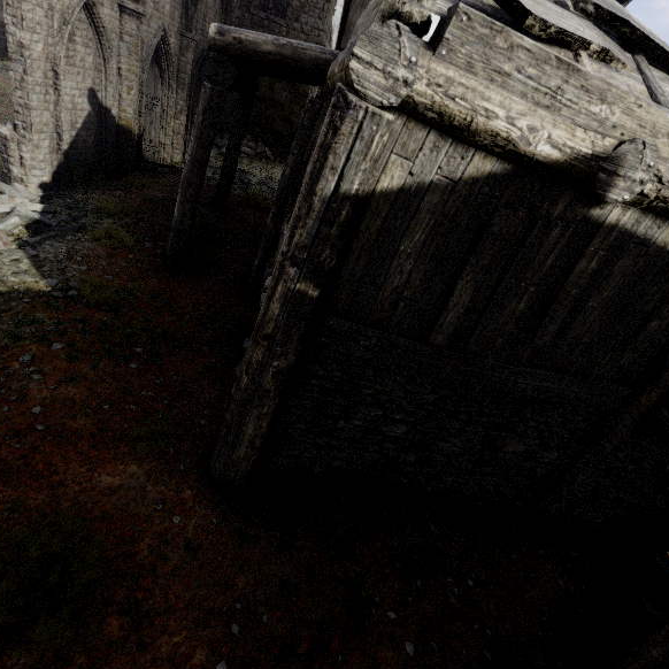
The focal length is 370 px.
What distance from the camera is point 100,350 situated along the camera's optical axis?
236 inches

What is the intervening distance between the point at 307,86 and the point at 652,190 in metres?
22.5

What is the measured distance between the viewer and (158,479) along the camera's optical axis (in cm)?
475

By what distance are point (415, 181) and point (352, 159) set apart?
73 centimetres

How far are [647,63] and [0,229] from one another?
34.4ft

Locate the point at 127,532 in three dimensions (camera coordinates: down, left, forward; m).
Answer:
(2.25, 2.36, 4.20)

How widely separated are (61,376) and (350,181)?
5132 mm

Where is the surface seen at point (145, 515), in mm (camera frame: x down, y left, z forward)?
(2152, 2254, 4394)

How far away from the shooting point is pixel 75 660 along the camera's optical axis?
131 inches

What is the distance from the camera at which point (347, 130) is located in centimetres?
303

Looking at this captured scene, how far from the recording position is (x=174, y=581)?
13.2ft

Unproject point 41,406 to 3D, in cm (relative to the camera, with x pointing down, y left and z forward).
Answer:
(97, 398, 500)

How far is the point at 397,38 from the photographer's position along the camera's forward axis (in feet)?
9.48

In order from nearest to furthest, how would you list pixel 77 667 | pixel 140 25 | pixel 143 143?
pixel 77 667
pixel 140 25
pixel 143 143

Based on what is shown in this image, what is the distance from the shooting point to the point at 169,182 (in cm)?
1297

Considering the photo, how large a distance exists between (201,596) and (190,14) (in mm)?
18104

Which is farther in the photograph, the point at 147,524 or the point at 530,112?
the point at 147,524

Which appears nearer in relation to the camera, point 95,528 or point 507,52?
point 507,52

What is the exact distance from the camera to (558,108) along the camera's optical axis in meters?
3.24

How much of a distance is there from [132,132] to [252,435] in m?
12.6

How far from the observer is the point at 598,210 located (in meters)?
3.77

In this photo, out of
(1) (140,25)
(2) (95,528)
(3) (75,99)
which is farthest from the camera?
(1) (140,25)

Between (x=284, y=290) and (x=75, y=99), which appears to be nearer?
(x=284, y=290)
